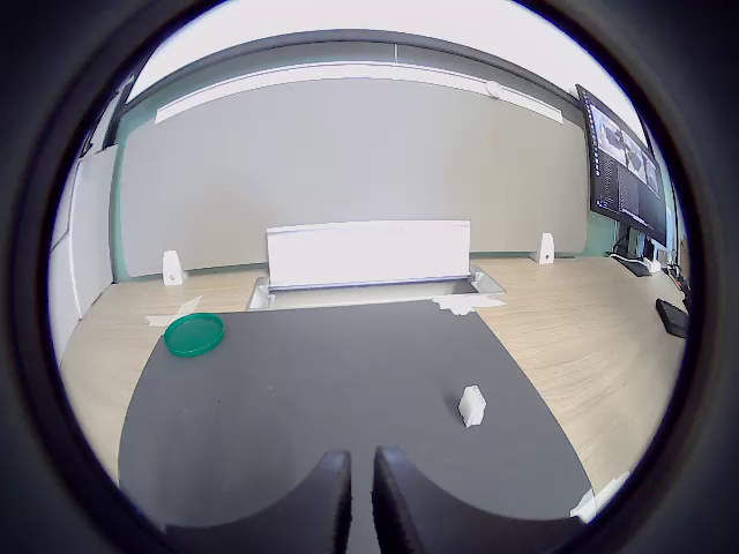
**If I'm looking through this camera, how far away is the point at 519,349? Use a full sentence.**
The estimated depth of the point at 519,349 from the camera is 30.8 cm.

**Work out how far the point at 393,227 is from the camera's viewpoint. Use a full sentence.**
Seen from the camera, the point at 393,227 lies at a depth of 48.5 cm.

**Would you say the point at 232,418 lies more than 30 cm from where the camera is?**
No.

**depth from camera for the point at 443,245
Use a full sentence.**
Looking through the camera, the point at 443,245 is about 50.5 cm away.

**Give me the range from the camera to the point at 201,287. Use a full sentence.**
The range from the camera to the point at 201,287 is 44.6 cm.

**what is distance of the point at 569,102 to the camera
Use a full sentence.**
The distance between the camera and the point at 569,102 comes out to 45.7 cm.

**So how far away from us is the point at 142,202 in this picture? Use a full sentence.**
Measured from the camera, the point at 142,202 is 39.8 cm away.

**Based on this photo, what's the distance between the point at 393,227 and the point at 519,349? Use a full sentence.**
From the point at 393,227 to the point at 519,349 it is 26.5 cm.

